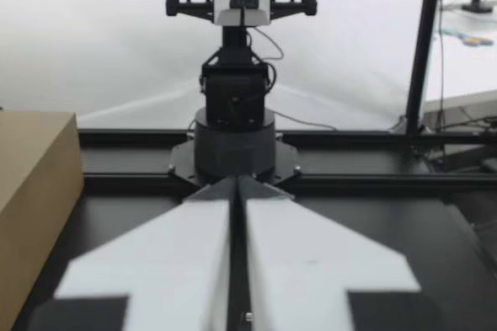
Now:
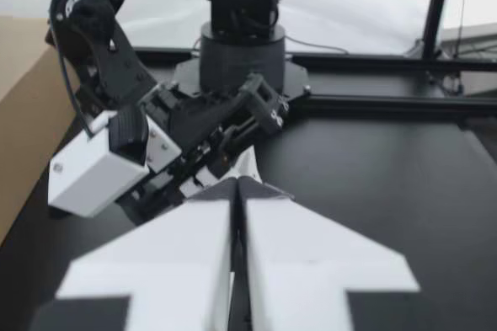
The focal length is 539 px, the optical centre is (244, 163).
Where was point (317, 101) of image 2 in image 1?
[308, 181]
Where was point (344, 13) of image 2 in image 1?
[331, 91]
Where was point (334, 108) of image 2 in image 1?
[325, 186]
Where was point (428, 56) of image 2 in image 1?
[412, 131]
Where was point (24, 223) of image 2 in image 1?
[28, 317]
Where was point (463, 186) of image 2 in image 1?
[451, 264]
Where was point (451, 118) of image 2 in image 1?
[436, 193]
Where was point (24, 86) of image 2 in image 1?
[30, 183]
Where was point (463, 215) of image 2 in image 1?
[452, 294]
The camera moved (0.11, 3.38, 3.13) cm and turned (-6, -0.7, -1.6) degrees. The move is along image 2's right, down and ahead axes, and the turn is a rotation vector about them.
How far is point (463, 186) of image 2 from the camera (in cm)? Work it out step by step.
In image 1: (451, 264)
Lens distortion: small
Without the rotation = (451, 264) rotated by (6, 0.7, 1.6) degrees = (453, 213)
Shift in y = 213 − 186 = 27 px
Pixels from centre = 213 − 163 = 50 px
Depth = (focal length × move down − pixels from centre × move ahead) ÷ shift = (539 × 3.38 − 50 × 3.13) ÷ 27 = (1821.82 − 156.5) ÷ 27 = 1665.32 ÷ 27 = 61.7 cm
